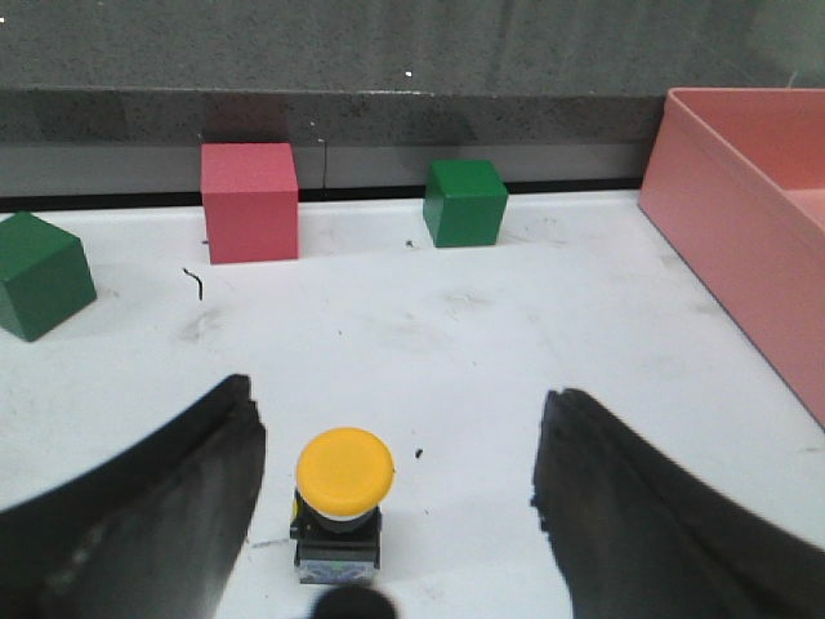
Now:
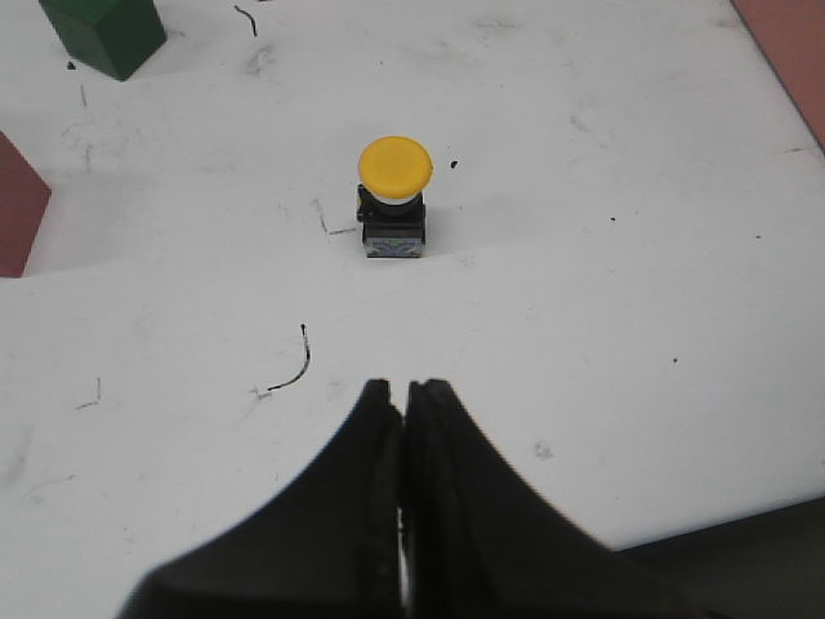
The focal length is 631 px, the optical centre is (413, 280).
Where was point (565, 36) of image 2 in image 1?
[538, 314]
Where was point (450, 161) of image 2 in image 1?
[415, 450]
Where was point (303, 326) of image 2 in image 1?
out of view
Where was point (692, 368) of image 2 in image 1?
out of view
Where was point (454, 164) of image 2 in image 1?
[419, 453]
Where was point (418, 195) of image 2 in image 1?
[373, 508]
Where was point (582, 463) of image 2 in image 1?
out of view
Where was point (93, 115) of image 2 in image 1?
out of view
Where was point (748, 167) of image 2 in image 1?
[764, 469]
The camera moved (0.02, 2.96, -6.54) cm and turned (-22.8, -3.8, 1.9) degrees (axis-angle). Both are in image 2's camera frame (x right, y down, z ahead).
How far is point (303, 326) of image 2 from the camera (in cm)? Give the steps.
In image 1: out of view, so can't triangulate
Depth ≈ 35.5 cm
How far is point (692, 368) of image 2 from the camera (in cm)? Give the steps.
In image 1: out of view, so can't triangulate
Depth ≈ 35.3 cm
